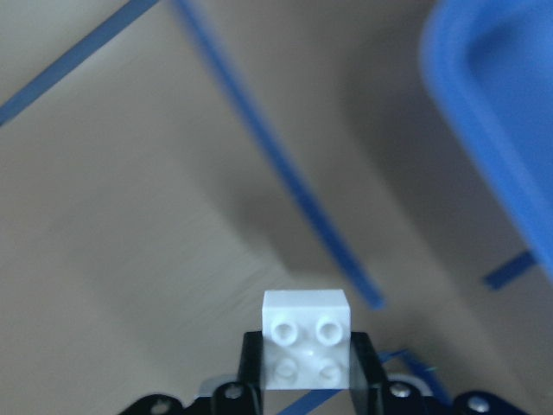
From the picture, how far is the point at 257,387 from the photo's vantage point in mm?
118

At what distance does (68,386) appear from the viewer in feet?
0.822

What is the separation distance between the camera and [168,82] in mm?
226

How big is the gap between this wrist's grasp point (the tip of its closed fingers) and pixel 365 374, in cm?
3.9

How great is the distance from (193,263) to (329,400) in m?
0.115

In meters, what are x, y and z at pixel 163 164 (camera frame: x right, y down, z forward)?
(-0.066, -0.026, 0.231)

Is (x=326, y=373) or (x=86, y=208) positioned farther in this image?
(x=86, y=208)

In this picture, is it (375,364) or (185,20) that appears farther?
(185,20)

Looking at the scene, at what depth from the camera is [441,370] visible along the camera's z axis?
0.755 feet

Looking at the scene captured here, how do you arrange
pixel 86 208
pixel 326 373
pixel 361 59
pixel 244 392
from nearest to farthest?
pixel 244 392 < pixel 326 373 < pixel 361 59 < pixel 86 208

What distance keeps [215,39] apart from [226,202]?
0.091 metres

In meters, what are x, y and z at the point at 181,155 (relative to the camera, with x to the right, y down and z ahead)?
(-0.056, -0.031, 0.230)

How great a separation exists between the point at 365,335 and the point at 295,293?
0.031 meters

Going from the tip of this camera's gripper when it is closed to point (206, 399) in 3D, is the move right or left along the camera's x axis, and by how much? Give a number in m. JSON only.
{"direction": "left", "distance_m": 0.033}

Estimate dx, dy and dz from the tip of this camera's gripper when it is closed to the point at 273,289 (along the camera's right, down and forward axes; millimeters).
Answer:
(-16, -11, 73)

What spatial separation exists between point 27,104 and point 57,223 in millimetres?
72

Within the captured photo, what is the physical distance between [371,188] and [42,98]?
0.645 feet

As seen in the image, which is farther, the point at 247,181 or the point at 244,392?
the point at 247,181

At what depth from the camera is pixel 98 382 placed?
0.815 feet

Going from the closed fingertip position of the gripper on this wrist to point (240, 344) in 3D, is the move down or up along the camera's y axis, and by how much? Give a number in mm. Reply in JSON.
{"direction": "down", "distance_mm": 23}

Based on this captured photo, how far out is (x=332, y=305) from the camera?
14.9 centimetres

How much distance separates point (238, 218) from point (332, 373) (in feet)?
0.354

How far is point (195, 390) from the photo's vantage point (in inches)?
9.60

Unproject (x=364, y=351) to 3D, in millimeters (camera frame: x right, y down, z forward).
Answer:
(30, 50, 140)

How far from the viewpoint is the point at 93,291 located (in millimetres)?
242

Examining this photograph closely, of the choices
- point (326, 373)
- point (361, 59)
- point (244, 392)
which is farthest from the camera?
point (361, 59)

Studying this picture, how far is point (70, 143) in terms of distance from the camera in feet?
0.768
